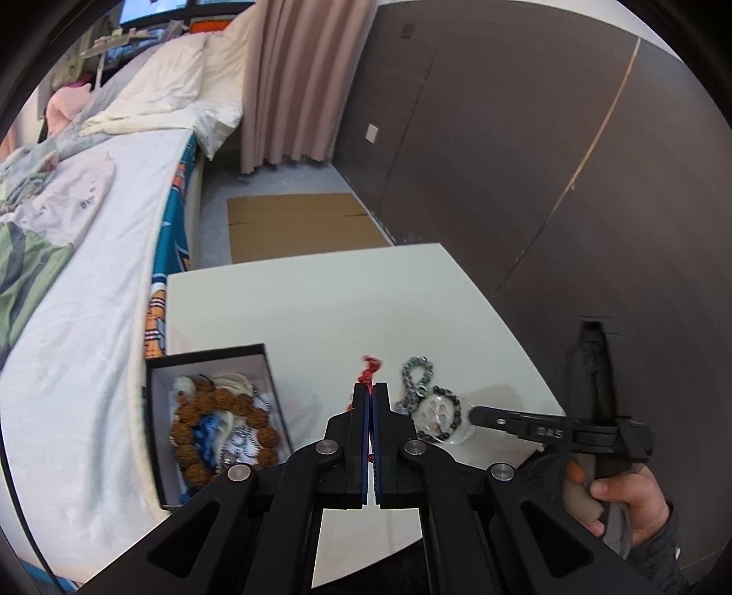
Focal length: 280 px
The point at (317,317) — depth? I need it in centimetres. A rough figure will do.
Close to 32 centimetres.
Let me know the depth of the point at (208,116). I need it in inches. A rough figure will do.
29 inches.
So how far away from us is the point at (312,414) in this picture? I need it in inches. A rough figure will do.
Its depth is about 10 inches.
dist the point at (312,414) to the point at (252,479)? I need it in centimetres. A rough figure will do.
19 centimetres
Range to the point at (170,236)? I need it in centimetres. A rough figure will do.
About 36 centimetres from the camera.
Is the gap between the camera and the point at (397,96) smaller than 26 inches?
no
